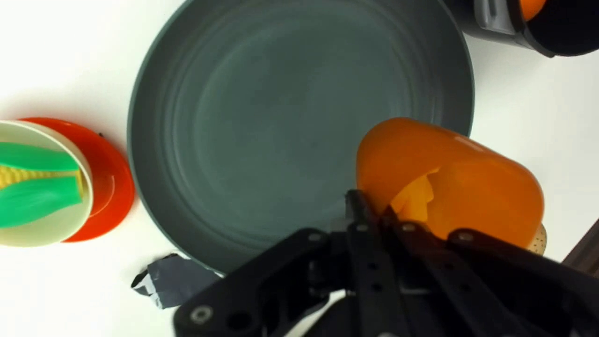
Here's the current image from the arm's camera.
### quick q: pixel column 122, row 178 under 50 centimeters from the cam?
yes

### How far does pixel column 343, row 72 sit from pixel column 481, row 128? Reply in plain English.
I get 15.5 centimeters.

### Distance of pixel column 481, row 128 from the lens? Reply in plain English.
I'd estimate 32.3 centimeters.

### Let me know the depth of pixel column 199, row 33. Reply in plain English.
I'd estimate 21.2 centimeters.

### Determine the additional camera distance of pixel column 265, row 136 over pixel column 466, row 318. Reply in plain English.
Just about 19.3 centimeters.

